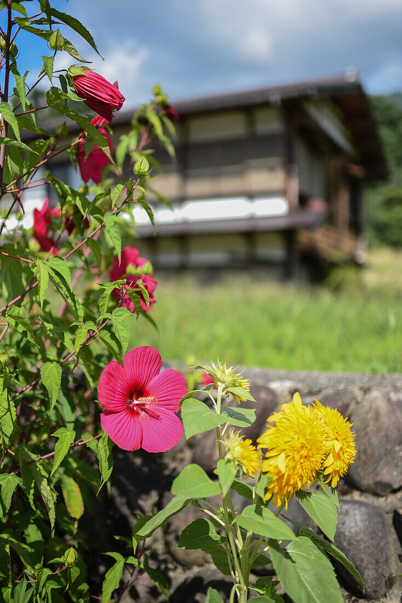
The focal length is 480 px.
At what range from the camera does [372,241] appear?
27.5 metres

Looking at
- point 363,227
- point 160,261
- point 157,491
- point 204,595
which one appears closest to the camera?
point 204,595

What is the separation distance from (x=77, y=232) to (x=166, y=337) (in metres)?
2.32

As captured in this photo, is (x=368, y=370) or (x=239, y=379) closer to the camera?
(x=239, y=379)

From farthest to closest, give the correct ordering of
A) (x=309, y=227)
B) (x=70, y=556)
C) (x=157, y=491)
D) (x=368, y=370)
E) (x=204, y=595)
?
(x=309, y=227) > (x=368, y=370) > (x=157, y=491) > (x=204, y=595) > (x=70, y=556)

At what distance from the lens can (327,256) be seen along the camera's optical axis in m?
12.1

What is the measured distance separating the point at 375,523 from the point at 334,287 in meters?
9.45

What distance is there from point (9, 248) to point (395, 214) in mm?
27694

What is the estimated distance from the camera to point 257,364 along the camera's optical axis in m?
3.07

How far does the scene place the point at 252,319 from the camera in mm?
4645

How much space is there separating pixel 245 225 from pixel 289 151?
1.73m

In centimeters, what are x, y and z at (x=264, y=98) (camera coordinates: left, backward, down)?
(-121, -923, -387)

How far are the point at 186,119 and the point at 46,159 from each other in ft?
33.4

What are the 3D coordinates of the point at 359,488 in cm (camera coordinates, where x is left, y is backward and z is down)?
(-51, -155, 60)

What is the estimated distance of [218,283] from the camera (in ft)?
29.3

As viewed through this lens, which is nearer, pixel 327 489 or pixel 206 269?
pixel 327 489

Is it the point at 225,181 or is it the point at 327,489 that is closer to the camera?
the point at 327,489

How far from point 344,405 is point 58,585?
39.8 inches

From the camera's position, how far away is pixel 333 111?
12.0 meters

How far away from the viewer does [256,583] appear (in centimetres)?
102

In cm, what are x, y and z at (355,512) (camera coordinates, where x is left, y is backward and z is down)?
(-45, -142, 62)

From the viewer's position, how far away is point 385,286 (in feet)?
30.2

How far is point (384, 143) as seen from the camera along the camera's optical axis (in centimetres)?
3522
